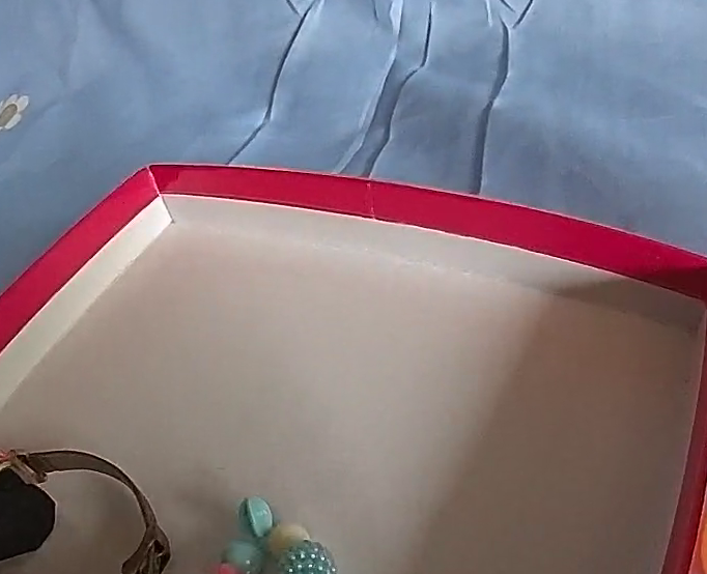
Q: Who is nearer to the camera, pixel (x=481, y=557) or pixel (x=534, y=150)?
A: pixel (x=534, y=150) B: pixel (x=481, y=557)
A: B
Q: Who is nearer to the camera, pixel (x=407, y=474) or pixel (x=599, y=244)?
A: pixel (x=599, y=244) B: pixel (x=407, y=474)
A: B
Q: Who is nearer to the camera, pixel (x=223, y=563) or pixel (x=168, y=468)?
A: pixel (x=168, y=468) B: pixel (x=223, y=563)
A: B
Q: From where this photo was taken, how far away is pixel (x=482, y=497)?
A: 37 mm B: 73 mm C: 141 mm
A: C
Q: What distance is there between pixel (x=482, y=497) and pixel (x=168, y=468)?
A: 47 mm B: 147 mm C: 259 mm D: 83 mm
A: D
